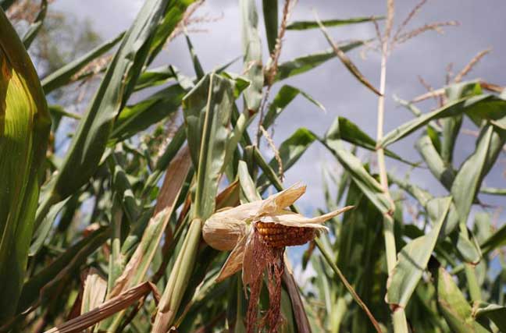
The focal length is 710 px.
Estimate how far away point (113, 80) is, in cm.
145.9
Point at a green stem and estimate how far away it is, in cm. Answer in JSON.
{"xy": [470, 271], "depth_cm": 167.0}
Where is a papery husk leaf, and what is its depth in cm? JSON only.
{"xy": [233, 260], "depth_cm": 124.6}
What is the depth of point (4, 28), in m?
1.099
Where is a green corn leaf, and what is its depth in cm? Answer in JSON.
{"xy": [209, 135], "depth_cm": 142.7}
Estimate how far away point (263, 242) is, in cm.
120.6
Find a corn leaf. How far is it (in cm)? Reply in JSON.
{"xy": [415, 260], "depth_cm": 149.9}
